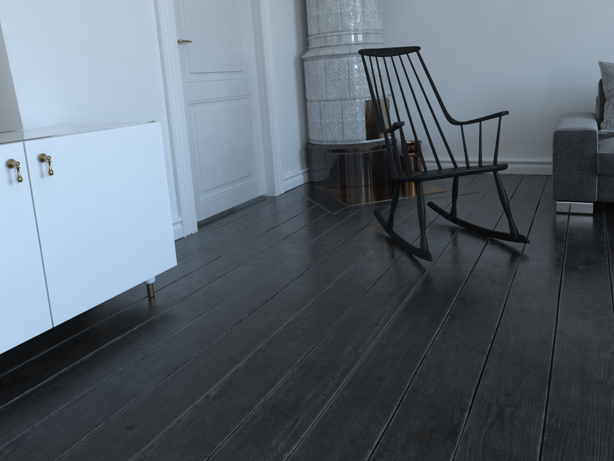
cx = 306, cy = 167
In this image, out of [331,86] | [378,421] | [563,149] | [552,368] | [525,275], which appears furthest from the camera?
[331,86]

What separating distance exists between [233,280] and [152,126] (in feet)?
2.52

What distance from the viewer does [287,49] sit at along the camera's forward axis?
4.16 m

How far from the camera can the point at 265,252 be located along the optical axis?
2.71 metres

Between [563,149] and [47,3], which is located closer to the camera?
[47,3]

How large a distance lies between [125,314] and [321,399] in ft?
3.21

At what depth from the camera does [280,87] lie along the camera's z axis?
13.4ft

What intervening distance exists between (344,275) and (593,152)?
1.60 metres

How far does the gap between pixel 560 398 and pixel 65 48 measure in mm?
2323

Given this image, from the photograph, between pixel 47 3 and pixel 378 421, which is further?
pixel 47 3

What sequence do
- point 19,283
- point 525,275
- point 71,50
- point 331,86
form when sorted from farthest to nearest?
point 331,86
point 71,50
point 525,275
point 19,283

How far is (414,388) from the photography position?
1.46 meters

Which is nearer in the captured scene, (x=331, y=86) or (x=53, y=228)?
(x=53, y=228)

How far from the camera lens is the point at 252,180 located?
12.6 ft

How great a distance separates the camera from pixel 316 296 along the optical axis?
212cm

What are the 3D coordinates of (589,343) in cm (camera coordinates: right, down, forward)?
(87, 54, 163)

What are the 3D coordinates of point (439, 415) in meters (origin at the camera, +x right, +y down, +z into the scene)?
(0.34, 0.63, 1.34)

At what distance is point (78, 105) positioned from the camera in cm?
245

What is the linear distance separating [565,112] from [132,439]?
369cm

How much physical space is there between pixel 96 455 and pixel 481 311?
1.30 meters

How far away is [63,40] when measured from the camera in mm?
2382

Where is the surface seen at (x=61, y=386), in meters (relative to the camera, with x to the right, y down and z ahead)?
(-0.74, 0.66, 1.60)

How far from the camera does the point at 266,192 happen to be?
4.01 m
